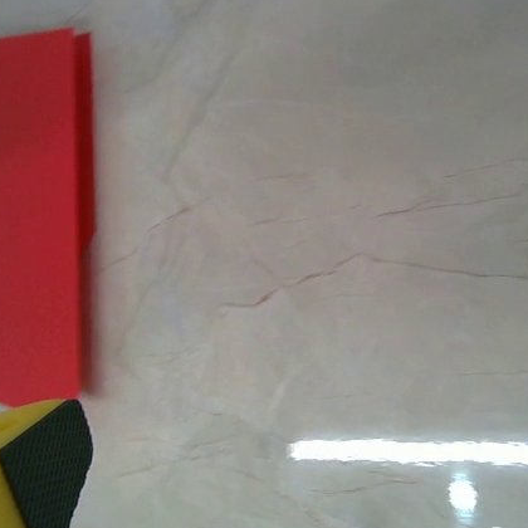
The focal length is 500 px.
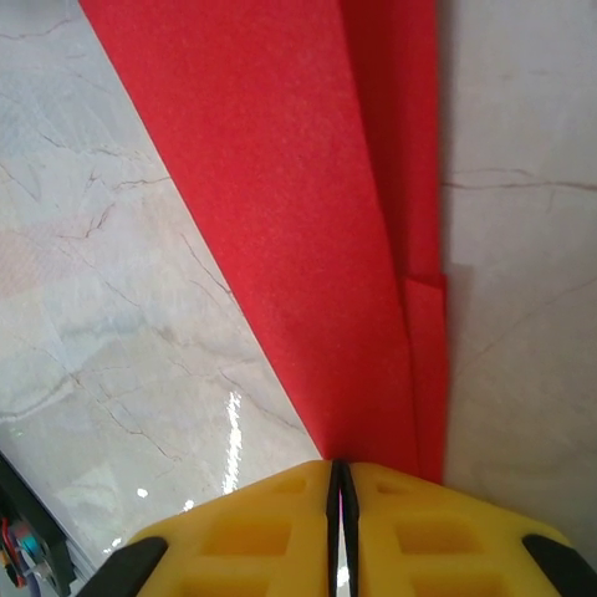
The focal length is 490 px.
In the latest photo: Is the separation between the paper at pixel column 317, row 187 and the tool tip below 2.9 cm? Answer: nope
